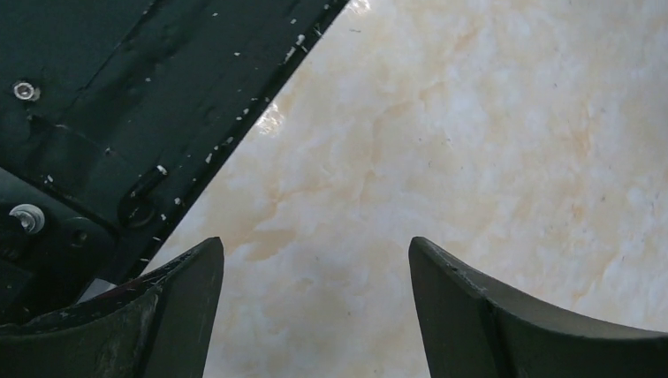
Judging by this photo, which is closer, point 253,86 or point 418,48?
point 253,86

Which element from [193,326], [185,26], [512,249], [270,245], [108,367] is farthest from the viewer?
[512,249]

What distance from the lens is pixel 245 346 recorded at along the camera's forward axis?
0.20m

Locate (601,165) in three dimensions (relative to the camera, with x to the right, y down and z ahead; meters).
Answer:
(0.187, -0.016, 0.269)

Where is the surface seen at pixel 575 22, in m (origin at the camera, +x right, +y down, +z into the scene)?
(0.156, -0.108, 0.251)

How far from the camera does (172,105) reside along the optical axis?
178 millimetres

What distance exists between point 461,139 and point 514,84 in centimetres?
5.1

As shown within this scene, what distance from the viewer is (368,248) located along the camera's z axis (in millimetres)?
219

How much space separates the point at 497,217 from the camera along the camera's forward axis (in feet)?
0.81

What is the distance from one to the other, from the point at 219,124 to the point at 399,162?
0.331 ft

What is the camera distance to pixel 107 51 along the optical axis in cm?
16.6

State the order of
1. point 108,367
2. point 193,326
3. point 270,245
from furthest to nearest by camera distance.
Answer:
point 270,245 > point 193,326 > point 108,367

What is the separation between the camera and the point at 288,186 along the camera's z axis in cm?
20.2

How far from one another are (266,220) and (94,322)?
12.8cm

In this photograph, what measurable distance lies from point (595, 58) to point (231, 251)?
0.26 meters

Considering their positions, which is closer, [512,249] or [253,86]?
[253,86]

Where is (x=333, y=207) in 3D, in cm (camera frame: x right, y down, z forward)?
(0.0, 1.1, 21.1)

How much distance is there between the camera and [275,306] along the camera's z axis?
20.5 centimetres

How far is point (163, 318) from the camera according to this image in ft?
0.30

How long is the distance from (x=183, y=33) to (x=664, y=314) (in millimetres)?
398

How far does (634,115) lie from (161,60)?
31.0 centimetres

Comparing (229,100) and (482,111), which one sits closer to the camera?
(229,100)

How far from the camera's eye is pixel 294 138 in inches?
7.90
